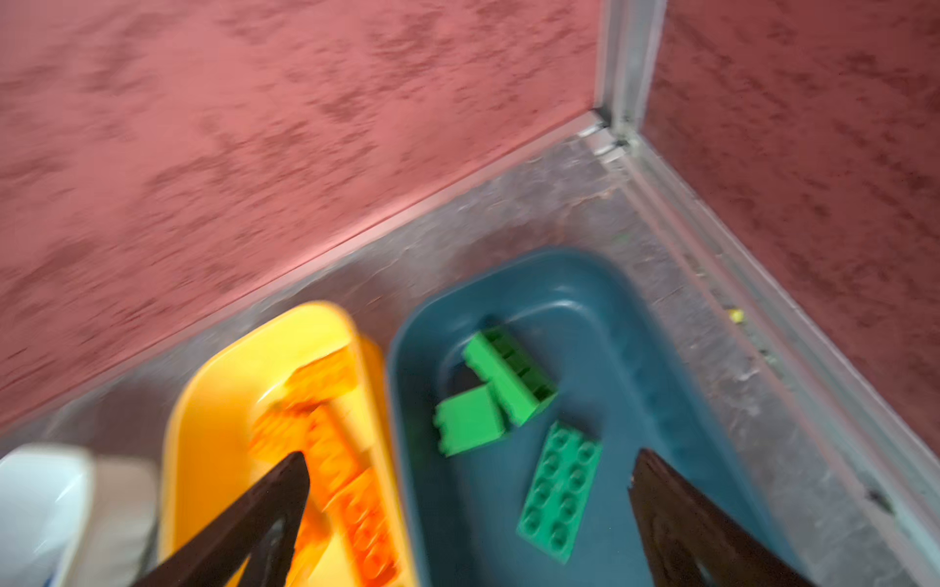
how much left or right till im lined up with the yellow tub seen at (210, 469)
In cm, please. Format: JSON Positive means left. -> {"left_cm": 19.7}
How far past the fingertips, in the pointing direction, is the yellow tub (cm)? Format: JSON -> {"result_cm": 11.1}
